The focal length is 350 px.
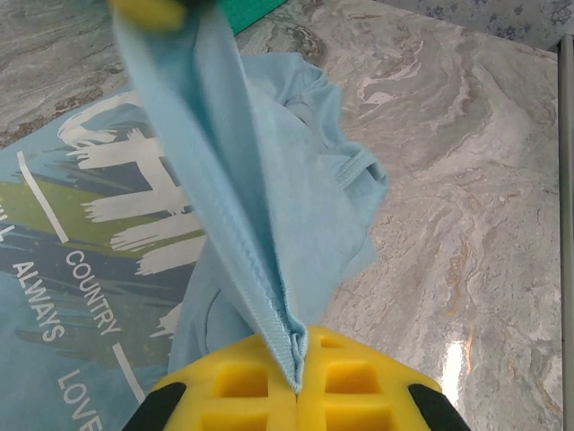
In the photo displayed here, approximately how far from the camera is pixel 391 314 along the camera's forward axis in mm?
260

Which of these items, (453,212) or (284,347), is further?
(453,212)

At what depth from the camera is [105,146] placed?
0.286m

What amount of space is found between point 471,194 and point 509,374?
6.29 inches

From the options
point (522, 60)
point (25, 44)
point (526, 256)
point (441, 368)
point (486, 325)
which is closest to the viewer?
point (441, 368)

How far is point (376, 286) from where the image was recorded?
27.2 centimetres

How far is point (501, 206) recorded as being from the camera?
1.070 ft

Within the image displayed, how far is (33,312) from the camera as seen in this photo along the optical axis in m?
0.237

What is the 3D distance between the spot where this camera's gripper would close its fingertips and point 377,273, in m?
0.197

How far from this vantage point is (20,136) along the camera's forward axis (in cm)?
32.9

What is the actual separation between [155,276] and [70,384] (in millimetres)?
83

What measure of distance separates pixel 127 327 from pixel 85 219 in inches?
3.67

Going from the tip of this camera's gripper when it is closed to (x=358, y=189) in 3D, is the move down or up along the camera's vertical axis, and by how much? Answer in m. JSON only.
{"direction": "up", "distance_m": 0.056}

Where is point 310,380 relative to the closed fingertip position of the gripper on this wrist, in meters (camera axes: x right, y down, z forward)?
(0.002, -0.004, -0.028)

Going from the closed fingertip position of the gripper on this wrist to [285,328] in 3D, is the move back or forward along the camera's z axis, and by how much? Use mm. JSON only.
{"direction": "back", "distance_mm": 18}

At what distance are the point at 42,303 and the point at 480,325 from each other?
0.315 meters

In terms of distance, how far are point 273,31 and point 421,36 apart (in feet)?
0.680

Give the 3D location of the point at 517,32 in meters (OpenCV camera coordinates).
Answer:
(0.356, -0.288, 0.547)

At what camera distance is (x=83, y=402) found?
0.689 feet

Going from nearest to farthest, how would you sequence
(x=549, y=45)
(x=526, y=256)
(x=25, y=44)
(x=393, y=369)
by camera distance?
(x=393, y=369) < (x=526, y=256) < (x=25, y=44) < (x=549, y=45)

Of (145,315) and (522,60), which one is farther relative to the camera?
(522,60)

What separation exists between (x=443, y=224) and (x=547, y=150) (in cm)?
17.5

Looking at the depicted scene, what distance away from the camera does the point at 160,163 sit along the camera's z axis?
0.295m

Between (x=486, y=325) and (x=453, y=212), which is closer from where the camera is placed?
(x=486, y=325)

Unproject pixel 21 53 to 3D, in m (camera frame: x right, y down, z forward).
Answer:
(-0.309, -0.186, 0.399)

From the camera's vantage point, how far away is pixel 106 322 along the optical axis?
239 mm

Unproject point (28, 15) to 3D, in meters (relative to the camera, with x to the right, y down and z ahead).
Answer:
(-0.334, -0.254, 0.442)
